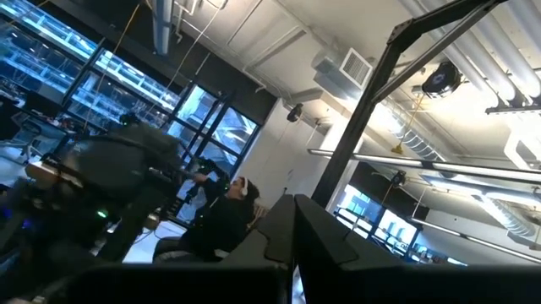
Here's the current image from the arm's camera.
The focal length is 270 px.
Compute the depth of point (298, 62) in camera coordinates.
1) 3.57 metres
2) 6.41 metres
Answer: 1)
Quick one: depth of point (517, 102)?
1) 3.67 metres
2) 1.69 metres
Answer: 2)
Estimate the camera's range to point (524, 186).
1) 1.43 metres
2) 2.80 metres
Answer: 2)
